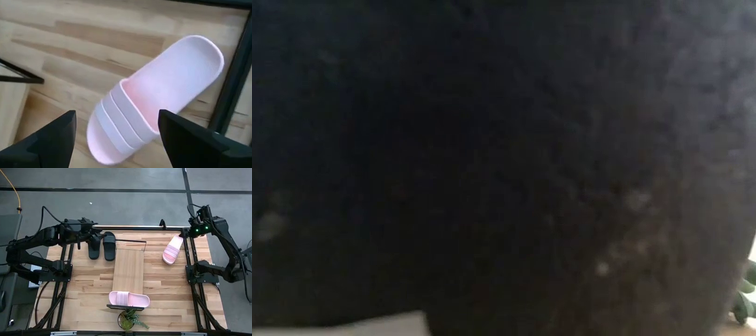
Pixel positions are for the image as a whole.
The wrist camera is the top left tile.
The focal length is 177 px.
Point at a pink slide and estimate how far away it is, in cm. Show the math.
Location: (153, 100)
Opposite edges: (92, 155), (208, 39)
Size in the image = sqrt((208 - 92)^2 + (155 - 39)^2) = 164 px
Real size: about 25.2 cm
Depth = focal length * real size / size in the image = 177 * 25.2 / 164 = 27.2 cm
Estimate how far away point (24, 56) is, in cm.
41.1
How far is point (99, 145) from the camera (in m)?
0.305
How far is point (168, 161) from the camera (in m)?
0.287
